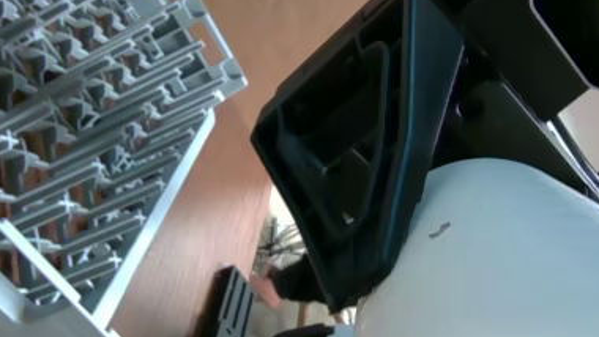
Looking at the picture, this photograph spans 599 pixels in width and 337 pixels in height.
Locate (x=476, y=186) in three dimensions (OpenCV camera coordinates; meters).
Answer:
(0.039, 0.004, 0.110)

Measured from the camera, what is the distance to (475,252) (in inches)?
3.24

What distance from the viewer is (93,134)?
1.720 ft

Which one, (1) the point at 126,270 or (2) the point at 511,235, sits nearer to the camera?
(2) the point at 511,235

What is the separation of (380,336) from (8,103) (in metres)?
0.462

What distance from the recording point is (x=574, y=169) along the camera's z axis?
15.8 cm

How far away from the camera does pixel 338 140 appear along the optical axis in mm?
145

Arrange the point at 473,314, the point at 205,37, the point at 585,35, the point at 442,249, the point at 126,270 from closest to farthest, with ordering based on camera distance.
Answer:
1. the point at 473,314
2. the point at 442,249
3. the point at 585,35
4. the point at 126,270
5. the point at 205,37

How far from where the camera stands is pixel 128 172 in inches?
21.59

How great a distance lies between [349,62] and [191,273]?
540mm

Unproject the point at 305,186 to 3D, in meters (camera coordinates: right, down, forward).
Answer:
(0.002, 0.005, 0.131)

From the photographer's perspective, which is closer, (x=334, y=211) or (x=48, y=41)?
(x=334, y=211)

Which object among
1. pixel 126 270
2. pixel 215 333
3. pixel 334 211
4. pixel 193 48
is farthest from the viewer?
pixel 193 48

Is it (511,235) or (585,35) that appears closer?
(511,235)

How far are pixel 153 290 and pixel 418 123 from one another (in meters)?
0.499

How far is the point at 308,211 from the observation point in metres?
0.121

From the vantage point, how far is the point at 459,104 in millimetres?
151

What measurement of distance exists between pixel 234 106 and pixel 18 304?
0.655m

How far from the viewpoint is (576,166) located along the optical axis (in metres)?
0.163

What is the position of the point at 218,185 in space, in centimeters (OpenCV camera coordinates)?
(-12.0, 2.6, 78.6)

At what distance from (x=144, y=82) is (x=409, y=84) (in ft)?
1.756

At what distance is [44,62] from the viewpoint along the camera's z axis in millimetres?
507

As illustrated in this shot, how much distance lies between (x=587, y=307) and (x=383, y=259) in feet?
0.128
